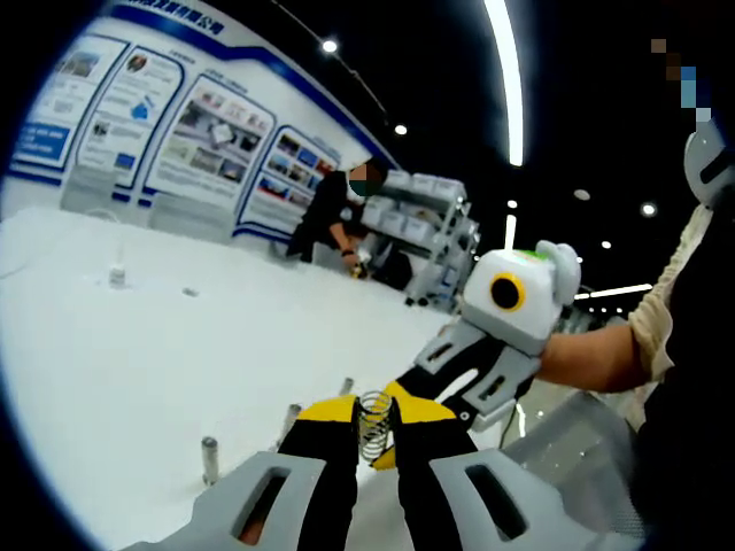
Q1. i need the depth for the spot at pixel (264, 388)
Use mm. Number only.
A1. 263

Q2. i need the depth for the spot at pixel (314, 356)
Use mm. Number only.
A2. 404

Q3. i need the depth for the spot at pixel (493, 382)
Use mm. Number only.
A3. 138

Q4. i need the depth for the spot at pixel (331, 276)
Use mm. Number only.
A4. 1324

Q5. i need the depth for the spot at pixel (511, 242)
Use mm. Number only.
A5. 4854

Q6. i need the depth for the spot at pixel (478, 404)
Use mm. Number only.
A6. 126

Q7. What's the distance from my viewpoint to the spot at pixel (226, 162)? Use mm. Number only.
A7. 1667

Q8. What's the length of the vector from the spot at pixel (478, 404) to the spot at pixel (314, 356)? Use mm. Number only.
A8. 328

